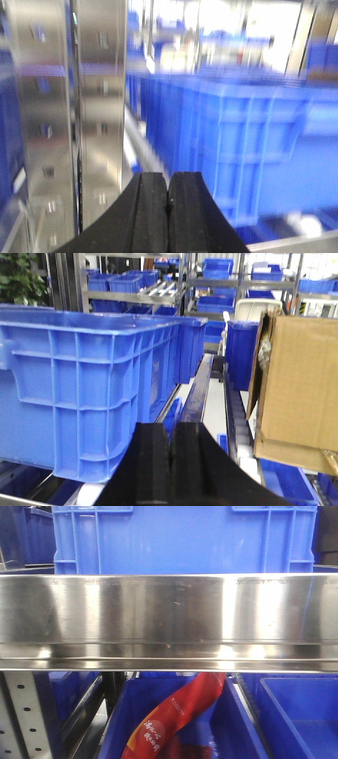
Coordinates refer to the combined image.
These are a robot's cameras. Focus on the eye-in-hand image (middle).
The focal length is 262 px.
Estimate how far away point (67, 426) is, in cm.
27.5
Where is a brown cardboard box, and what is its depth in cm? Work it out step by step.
Pixel: (296, 384)
Edges: (291, 315), (291, 464)
Size in the image = 464 - 315 = 149 px
Physical size ~ 19.3 cm
Depth = focal length * physical size / size in the image = 262 * 19.3 / 149 = 33.9 cm
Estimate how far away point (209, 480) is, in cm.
7.7
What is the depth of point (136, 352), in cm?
30.4
